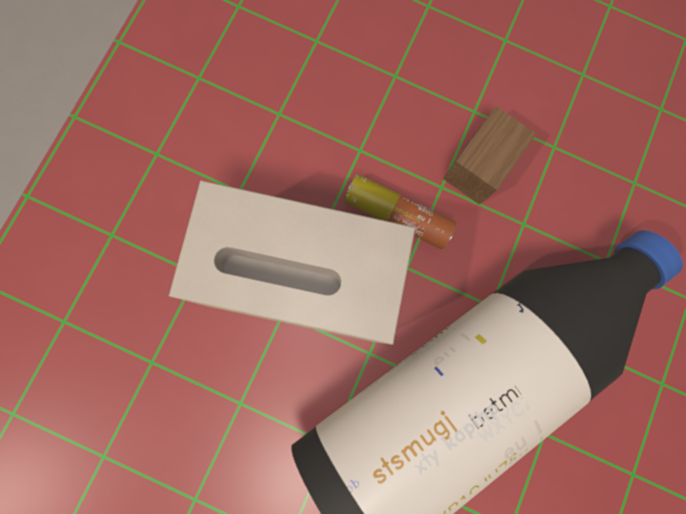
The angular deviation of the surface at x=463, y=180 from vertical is 0°.
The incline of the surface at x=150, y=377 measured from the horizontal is 0°.
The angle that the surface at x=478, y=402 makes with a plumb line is 80°.
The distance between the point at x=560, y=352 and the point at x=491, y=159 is 4.4 inches.
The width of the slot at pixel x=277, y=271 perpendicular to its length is 0.5 inches.
